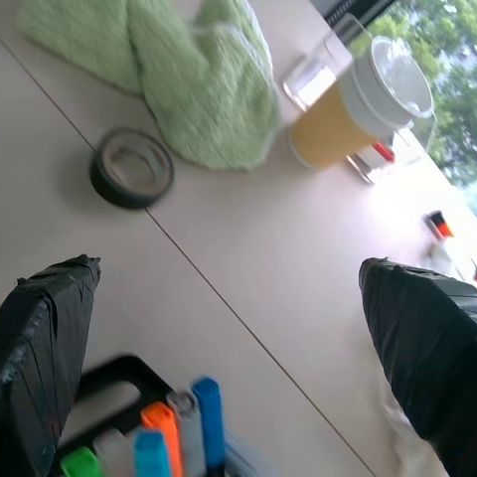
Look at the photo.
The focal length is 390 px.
Trimming one side off the image so that the black tape roll stays in, which side goes, the right or left? Return JSON. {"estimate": "right"}
Would shoving the black tape roll leftward bring it closer to the middle of the picture? Return JSON. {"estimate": "no"}
